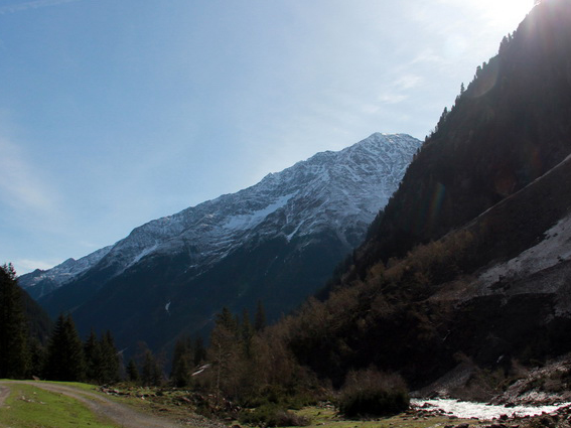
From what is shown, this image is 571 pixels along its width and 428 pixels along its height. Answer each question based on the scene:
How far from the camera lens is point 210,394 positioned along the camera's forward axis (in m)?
59.2

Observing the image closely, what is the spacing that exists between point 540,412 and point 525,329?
26356 mm

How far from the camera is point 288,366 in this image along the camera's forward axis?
251ft

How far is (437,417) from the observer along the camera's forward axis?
122 feet

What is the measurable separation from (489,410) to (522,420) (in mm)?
11259

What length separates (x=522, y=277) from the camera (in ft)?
230

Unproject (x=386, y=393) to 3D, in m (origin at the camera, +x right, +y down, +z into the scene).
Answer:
(9.89, 17.48, 45.31)

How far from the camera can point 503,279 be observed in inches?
2894

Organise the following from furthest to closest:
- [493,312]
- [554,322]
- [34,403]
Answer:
1. [493,312]
2. [554,322]
3. [34,403]

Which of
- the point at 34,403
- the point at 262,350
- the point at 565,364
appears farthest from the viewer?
the point at 262,350

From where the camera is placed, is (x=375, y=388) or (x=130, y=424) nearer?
(x=130, y=424)

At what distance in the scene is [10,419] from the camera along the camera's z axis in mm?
21714

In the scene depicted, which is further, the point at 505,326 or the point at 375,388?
the point at 505,326

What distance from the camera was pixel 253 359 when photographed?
7299 centimetres

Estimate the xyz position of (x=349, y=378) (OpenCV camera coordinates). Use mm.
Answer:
(10240, 25779, 73304)

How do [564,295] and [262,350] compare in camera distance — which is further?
[262,350]

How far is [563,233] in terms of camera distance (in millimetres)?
74412

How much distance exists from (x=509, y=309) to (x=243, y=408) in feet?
127

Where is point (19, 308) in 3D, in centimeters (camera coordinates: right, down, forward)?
(-3791, 1352, 6981)

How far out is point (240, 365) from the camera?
66.3 meters

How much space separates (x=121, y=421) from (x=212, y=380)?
33.9 meters

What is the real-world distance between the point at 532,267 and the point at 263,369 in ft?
146

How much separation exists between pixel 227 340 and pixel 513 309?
39392 mm
